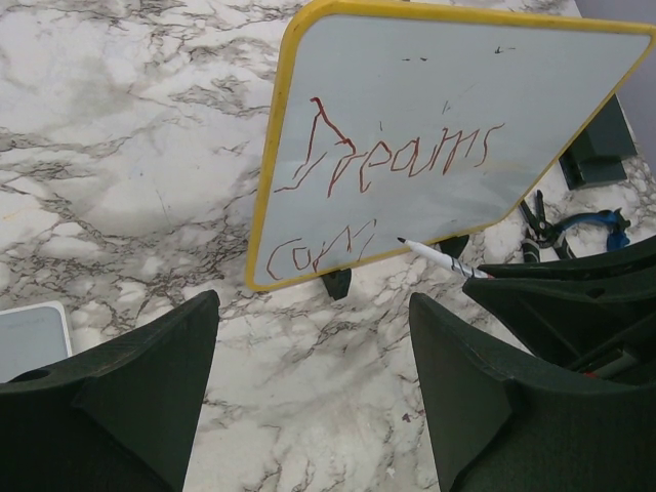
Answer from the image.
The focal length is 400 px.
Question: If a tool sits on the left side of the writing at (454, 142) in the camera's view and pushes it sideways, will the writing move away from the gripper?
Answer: yes

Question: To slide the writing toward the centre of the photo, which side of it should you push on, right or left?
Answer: right

